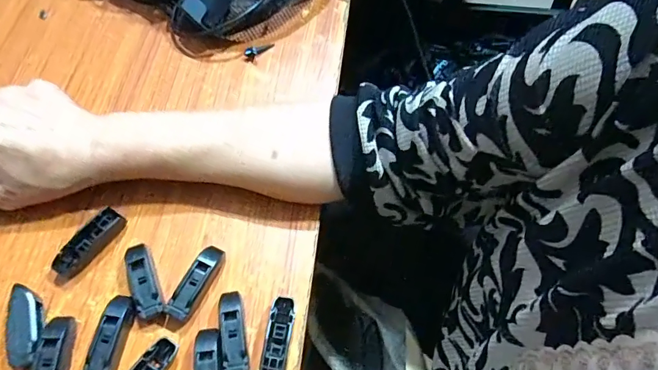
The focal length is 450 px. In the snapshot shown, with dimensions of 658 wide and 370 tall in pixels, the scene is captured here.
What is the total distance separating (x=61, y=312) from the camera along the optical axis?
31.1 centimetres

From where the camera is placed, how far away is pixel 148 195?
1.153 ft

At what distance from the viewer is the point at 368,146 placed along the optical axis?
31.2cm

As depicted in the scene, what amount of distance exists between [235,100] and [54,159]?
5.90 inches

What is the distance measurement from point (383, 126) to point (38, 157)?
24.2 cm

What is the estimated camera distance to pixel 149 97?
395mm

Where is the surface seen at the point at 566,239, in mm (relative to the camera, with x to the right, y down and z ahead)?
(124, 28, 232)

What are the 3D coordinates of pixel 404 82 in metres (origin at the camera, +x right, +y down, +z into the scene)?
(0.153, -0.208, 0.903)

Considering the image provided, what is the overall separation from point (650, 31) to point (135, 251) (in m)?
0.33

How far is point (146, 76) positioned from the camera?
406 millimetres

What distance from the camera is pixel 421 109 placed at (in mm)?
296

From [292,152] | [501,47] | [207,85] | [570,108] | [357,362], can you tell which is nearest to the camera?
[570,108]

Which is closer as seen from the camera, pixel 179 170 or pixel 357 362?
pixel 179 170

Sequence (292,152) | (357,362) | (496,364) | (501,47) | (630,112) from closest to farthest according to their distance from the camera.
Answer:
(630,112), (496,364), (292,152), (357,362), (501,47)

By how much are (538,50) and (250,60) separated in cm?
26.2

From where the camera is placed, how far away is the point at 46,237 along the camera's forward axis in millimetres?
334

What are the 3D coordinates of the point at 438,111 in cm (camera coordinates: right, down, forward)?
(6.9, -4.7, 28.2)

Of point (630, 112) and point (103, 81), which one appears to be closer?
point (630, 112)

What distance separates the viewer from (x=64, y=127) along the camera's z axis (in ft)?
1.06

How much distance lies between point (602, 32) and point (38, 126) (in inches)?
13.82

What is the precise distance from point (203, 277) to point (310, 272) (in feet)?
0.25

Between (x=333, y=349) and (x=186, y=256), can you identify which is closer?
(x=186, y=256)

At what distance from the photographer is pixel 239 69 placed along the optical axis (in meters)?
0.41
